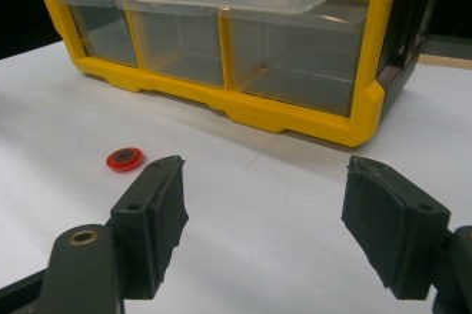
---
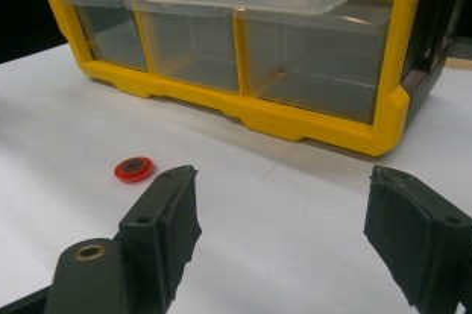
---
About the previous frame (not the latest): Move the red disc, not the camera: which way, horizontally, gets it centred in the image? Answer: right
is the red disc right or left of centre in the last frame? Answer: left
